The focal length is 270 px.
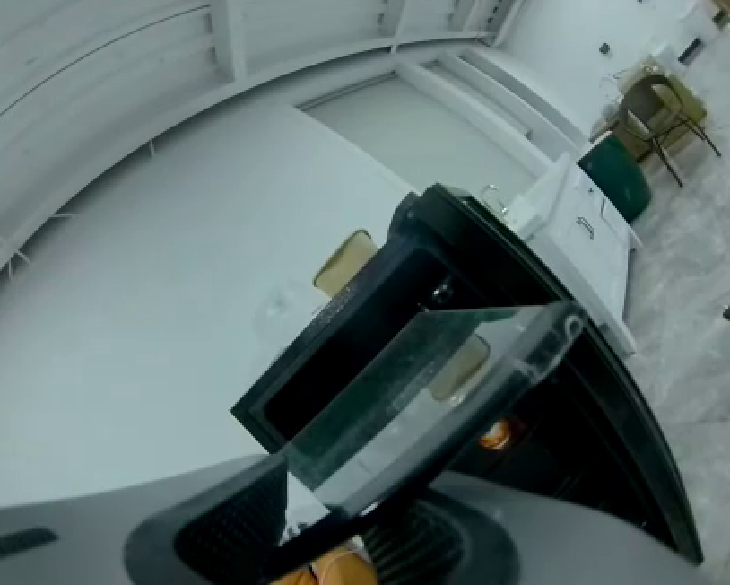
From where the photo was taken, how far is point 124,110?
1.102 m

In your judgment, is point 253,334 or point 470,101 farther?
point 470,101

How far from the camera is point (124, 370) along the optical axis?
0.829 metres

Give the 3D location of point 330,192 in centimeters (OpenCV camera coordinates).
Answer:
(-17.4, -54.3, 143.3)

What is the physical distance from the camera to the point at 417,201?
314 mm

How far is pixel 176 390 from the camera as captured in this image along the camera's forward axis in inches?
33.96

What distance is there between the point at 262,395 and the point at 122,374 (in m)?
1.021

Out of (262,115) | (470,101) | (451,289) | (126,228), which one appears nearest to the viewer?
(451,289)

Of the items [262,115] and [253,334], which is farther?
[262,115]

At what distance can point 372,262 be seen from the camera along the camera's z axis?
0.350 meters

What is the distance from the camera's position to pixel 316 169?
1.488 meters

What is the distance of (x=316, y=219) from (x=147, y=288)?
87.7 centimetres

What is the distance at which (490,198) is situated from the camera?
1.730m

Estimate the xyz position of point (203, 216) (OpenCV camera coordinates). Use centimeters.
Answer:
(-79.9, -40.7, 120.4)

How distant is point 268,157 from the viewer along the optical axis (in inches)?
57.38

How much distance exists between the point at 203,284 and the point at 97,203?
3.141 ft

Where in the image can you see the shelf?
[429, 377]

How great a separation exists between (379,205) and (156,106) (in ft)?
5.037
